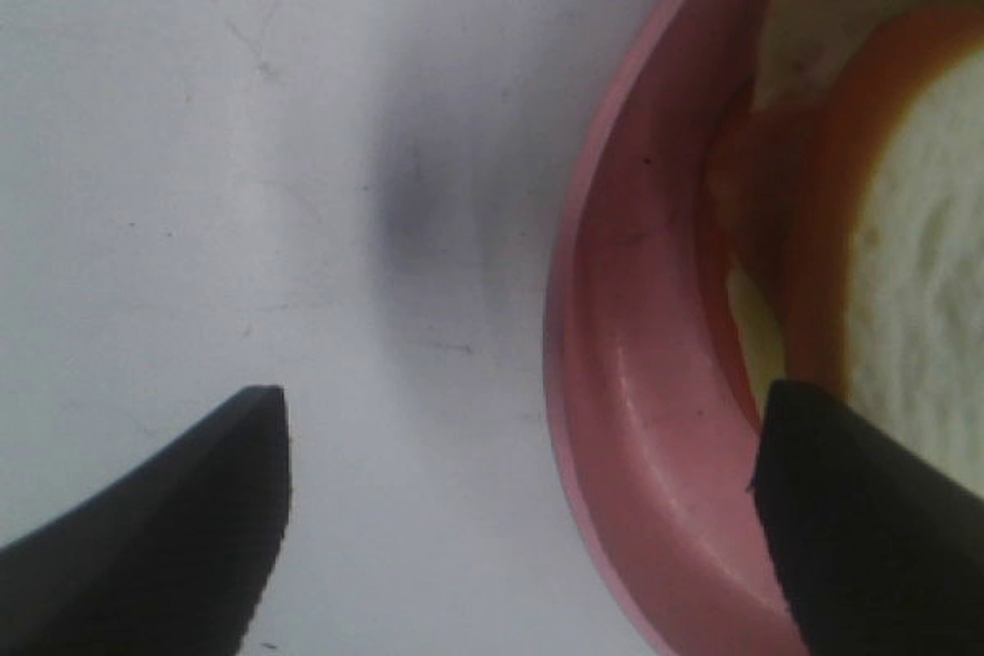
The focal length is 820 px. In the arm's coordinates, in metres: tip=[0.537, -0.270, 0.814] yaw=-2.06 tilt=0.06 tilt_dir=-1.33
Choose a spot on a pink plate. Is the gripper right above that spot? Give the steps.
Pink plate: at (653, 435)
Where the gripper would land: (506, 292)
Offset right in the image: about 0.031 m
Offset up in the image: about -0.029 m
Image right, in the arm's axes = (cos(yaw), sin(yaw)) = (cos(-2.06), sin(-2.06)) = (-0.470, -0.883)
Image up, in the arm's axes = (-sin(yaw), cos(yaw)) = (0.883, -0.470)
Move = offset right * image right + offset up * image up = 0.031 * (-0.470, -0.883) + (-0.029) * (0.883, -0.470) = (-0.040, -0.014) m
New position = tip + move = (0.537, -0.270) + (-0.040, -0.014) = (0.497, -0.284) m
Distance to move = sqrt((-0.040)^2 + (-0.014)^2) = 0.042 m
Lined up (within 0.02 m)? 0.042 >= 0.02, so no
